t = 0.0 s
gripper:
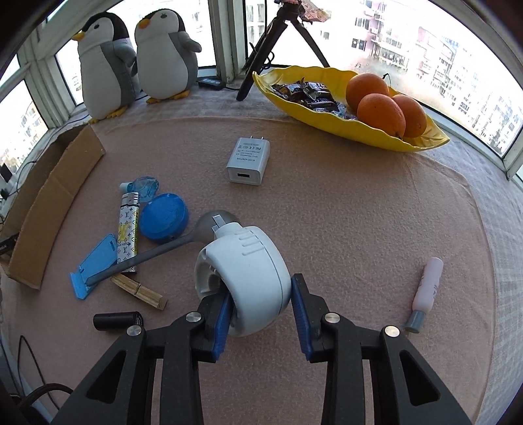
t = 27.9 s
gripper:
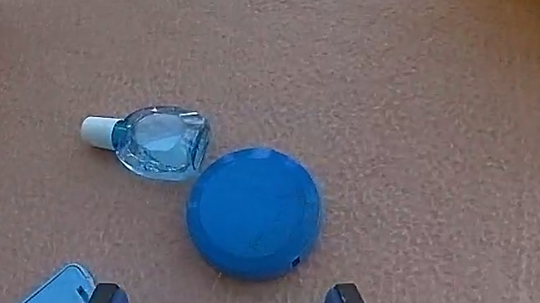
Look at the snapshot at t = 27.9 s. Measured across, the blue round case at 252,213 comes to five centimetres.
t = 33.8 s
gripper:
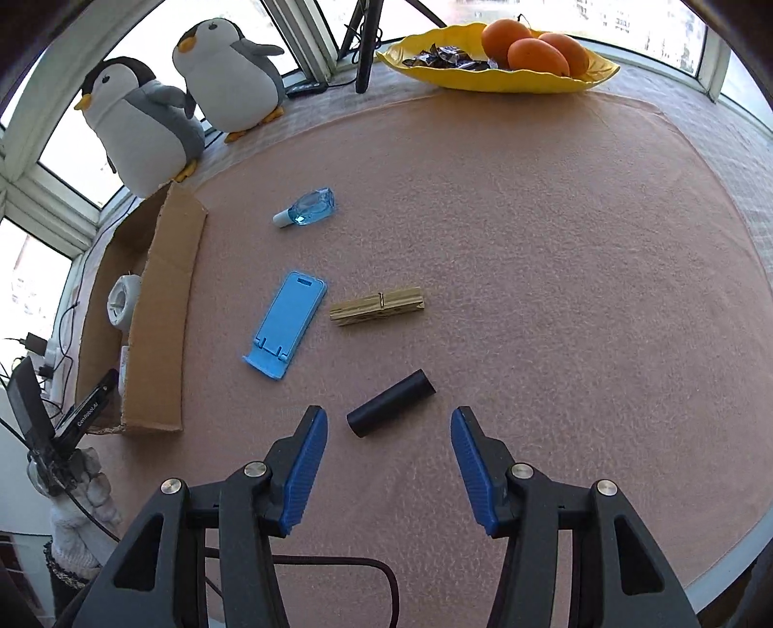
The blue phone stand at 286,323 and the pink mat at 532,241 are eighteen centimetres apart.
